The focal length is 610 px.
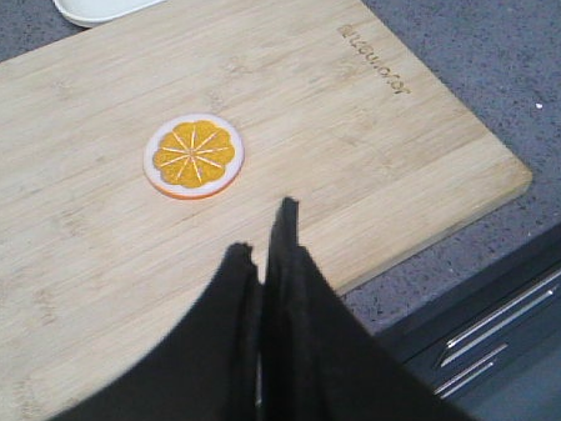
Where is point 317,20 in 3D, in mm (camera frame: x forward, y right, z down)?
(405, 25, -128)

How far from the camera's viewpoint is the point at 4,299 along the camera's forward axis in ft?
1.01

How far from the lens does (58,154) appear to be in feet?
1.16

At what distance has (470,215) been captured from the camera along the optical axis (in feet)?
1.09

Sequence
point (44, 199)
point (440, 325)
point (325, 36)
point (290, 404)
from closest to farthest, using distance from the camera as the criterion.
point (290, 404) < point (44, 199) < point (440, 325) < point (325, 36)

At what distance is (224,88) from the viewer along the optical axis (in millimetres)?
378

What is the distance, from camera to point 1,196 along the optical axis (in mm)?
338

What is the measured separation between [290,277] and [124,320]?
0.707ft

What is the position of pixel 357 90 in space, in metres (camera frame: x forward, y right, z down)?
(0.373, 0.048, -0.074)

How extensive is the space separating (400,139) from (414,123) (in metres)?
0.01

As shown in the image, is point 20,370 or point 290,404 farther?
point 20,370

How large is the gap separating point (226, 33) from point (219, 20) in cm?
1.4

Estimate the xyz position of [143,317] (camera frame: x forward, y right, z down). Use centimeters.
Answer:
(30.3, -6.6, 5.2)

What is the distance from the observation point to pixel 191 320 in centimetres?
9.2

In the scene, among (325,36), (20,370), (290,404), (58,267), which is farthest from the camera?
(325,36)

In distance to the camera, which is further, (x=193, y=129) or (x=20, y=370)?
(x=193, y=129)

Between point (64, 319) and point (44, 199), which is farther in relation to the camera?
point (44, 199)

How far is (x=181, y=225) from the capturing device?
0.33 metres

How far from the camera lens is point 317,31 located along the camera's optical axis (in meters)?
0.40

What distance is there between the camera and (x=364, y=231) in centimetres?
32.6

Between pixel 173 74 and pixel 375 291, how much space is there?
18.6cm

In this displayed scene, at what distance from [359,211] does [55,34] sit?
253 mm
